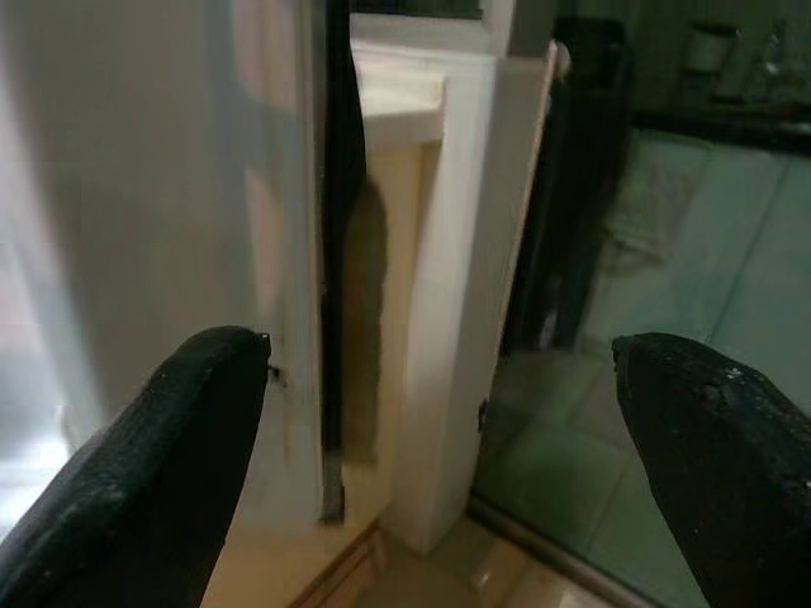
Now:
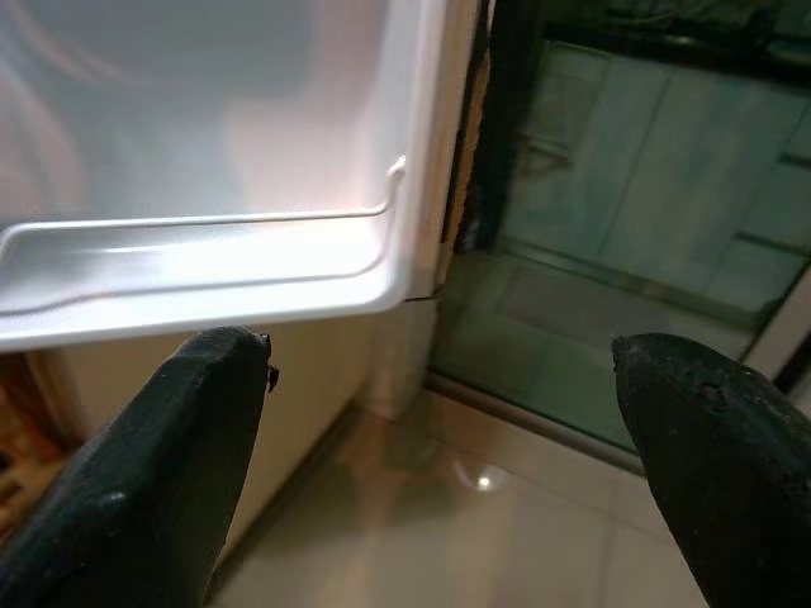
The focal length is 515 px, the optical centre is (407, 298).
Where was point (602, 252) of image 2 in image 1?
hidden
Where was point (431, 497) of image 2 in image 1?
out of view
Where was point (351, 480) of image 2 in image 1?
out of view
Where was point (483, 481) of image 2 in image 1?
out of view
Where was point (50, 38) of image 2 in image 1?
out of view
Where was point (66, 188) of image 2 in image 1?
out of view
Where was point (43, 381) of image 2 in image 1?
out of view
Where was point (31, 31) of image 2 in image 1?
out of view
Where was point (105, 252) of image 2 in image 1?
out of view
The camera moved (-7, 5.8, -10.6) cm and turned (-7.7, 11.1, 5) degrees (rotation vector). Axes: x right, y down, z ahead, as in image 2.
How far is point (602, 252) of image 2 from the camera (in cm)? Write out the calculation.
Match in image 1: hidden, so can't triangulate
Depth ≈ 103.6 cm
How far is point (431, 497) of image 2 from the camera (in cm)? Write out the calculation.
Match in image 1: out of view, so can't triangulate
Depth ≈ 92.9 cm
